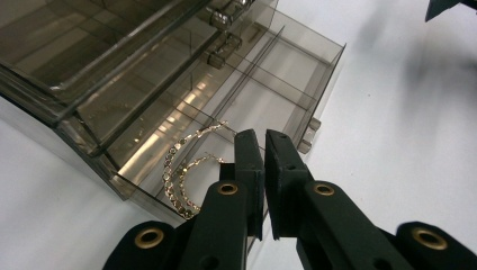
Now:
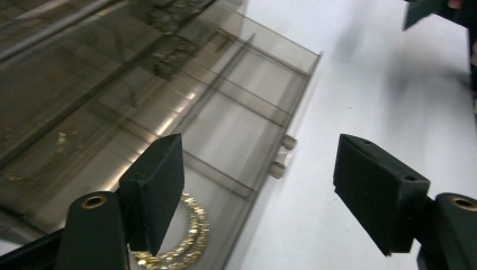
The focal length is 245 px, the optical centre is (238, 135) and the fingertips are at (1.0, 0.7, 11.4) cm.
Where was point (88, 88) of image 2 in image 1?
[161, 80]
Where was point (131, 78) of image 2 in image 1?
[192, 67]
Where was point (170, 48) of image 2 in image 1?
[220, 42]
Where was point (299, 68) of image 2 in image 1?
[324, 58]
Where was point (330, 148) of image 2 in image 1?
[349, 130]
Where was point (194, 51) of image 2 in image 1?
[238, 44]
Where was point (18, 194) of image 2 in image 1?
[114, 157]
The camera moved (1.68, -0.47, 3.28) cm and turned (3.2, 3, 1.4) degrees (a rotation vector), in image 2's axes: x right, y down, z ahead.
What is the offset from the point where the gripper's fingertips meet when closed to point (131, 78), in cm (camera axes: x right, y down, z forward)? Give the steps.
Same point in image 1: (192, 67)
Lens distortion: small
Without the rotation = (192, 67) rotated by (-3.2, -3, -1.4) degrees = (178, 82)
Disparity in x = 178 - 131 = 47 px
Pixels from centre = 178 - 238 = -60 px
Depth = (focal length * move right - pixels from centre * move ahead) / disparity = (245 * 1.68 - (-60) * 3.28) / 47 = (411.6 - (-196.8)) / 47 = 608.4 / 47 = 12.9 cm
Right of the camera = (x - centre x) * depth / focal length = (131 - 238) * 12.9 / 245 = -5.6 cm
Down from the camera = (y - centre y) * depth / focal length = (78 - 135) * 12.9 / 245 = -3.0 cm
Offset = (right, down, depth) - fingertips = (-5.6, -3.0, 12.9) - (1.0, 0.7, 11.4) = (-6.6, -3.7, 1.5) cm
If I closed now, would that point be between the fingertips? no
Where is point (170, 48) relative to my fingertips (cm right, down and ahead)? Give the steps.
Same point in image 1: (220, 42)
Lens distortion: small
Without the rotation = (220, 42) rotated by (-3.2, -3, -1.4) degrees = (205, 58)
Disparity in x = 205 - 170 = 35 px
Pixels from centre = 205 - 238 = -33 px
Depth = (focal length * move right - pixels from centre * move ahead) / disparity = (245 * 1.68 - (-33) * 3.28) / 35 = (411.6 - (-108.24)) / 35 = 519.84 / 35 = 14.9 cm
Right of the camera = (x - centre x) * depth / focal length = (170 - 238) * 14.9 / 245 = -4.1 cm
Down from the camera = (y - centre y) * depth / focal length = (48 - 135) * 14.9 / 245 = -5.3 cm
Offset = (right, down, depth) - fingertips = (-4.1, -5.3, 14.9) - (1.0, 0.7, 11.4) = (-5.1, -6.0, 3.5) cm
If I closed now, would that point be between the fingertips? no
